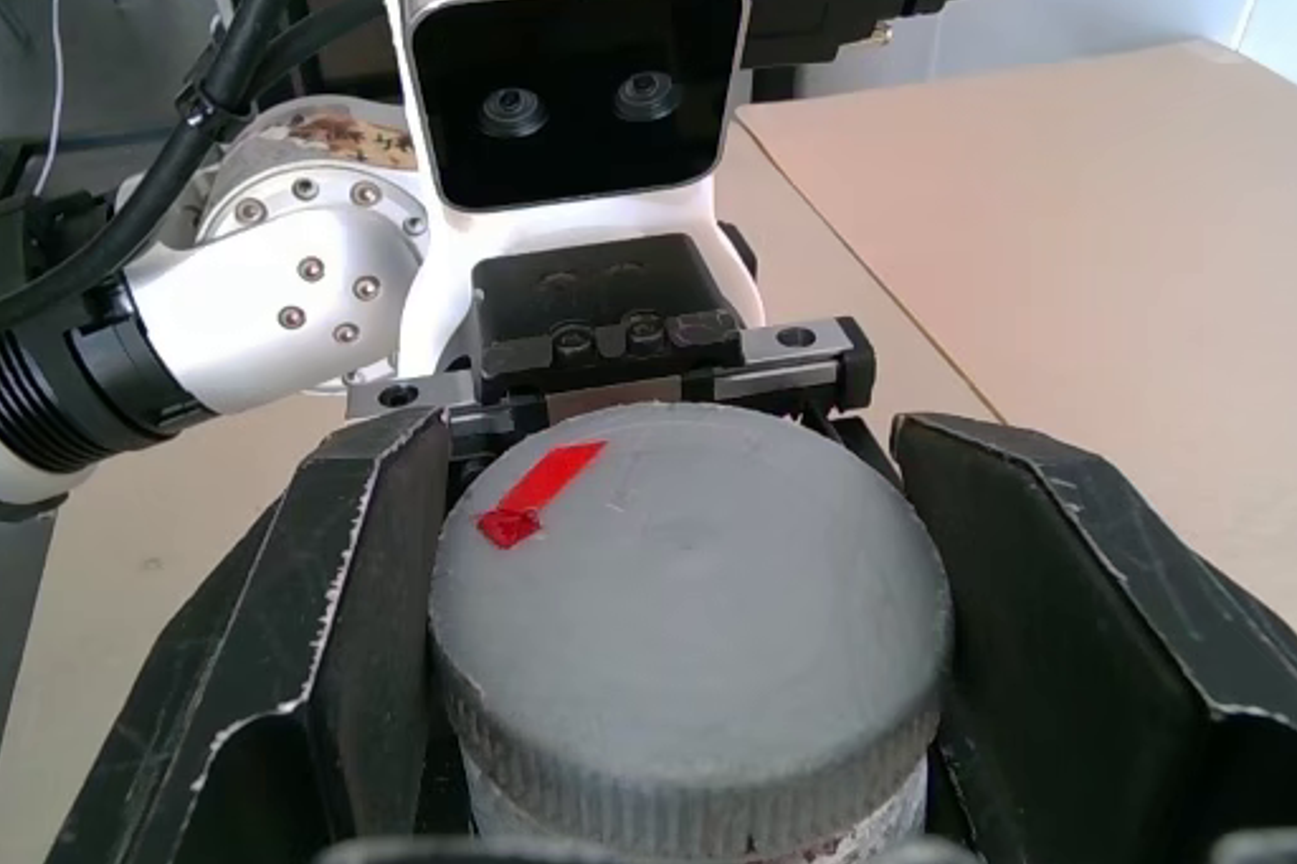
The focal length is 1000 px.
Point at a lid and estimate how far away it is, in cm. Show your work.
Pixel: (690, 639)
Endpoints: (434, 630), (948, 630)
Size in pixels = 948 − 434 = 514 px
Physical size ≈ 4.3 cm
Depth = focal length × physical size ÷ size in pixels = 1000 × 4.3 ÷ 514 = 8.4 cm
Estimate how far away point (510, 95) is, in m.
0.12
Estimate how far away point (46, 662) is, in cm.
34.8
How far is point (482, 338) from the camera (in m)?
0.14
